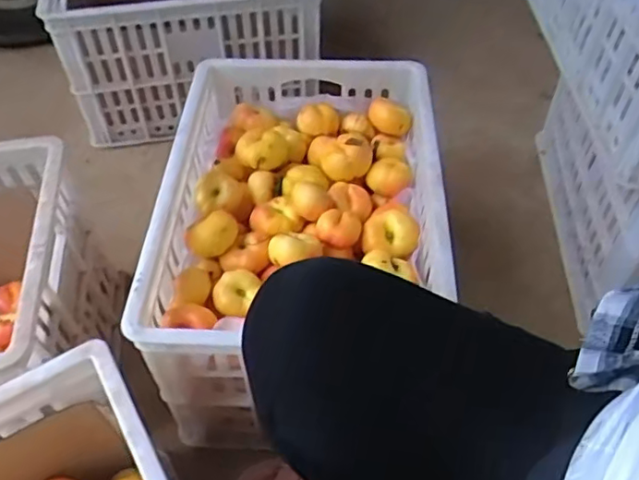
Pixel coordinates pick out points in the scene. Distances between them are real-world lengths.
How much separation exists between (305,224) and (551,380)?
0.371 m

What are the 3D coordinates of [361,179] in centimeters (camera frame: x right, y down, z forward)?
(6.1, -8.8, 85.3)

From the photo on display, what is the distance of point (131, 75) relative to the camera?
1091 millimetres

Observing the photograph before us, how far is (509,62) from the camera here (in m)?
1.303

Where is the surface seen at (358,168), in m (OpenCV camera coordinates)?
(0.056, -0.102, 0.838)

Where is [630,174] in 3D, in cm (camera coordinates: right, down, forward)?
(37.3, -7.8, 70.8)

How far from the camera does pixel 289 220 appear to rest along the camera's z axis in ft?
2.602

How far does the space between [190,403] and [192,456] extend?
13.0 centimetres

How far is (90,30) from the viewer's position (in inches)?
39.87

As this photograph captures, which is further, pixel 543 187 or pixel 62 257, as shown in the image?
pixel 543 187

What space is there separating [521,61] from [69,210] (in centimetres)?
100.3

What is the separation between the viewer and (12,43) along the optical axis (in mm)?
1312

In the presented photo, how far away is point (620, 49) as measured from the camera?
0.728m

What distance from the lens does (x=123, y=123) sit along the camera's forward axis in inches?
45.68

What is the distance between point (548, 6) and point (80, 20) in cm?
76.1

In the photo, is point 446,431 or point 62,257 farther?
point 62,257

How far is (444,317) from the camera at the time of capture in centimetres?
51.9

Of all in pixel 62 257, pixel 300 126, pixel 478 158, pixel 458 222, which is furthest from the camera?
pixel 478 158

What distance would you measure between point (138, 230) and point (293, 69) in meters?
0.446

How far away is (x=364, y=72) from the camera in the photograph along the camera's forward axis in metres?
0.879

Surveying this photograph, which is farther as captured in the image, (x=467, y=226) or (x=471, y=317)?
(x=467, y=226)

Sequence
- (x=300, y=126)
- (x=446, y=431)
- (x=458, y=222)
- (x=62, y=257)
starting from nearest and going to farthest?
(x=446, y=431) → (x=62, y=257) → (x=300, y=126) → (x=458, y=222)

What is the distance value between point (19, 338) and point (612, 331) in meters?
0.540
